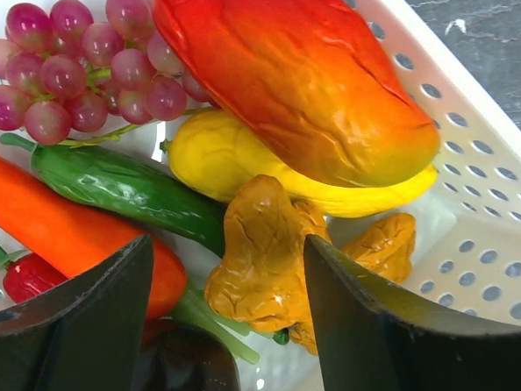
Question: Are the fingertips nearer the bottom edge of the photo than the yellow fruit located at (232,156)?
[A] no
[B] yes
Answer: B

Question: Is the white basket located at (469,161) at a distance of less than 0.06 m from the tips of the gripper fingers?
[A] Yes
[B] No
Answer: B

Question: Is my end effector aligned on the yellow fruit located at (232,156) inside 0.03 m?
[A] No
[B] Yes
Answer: B

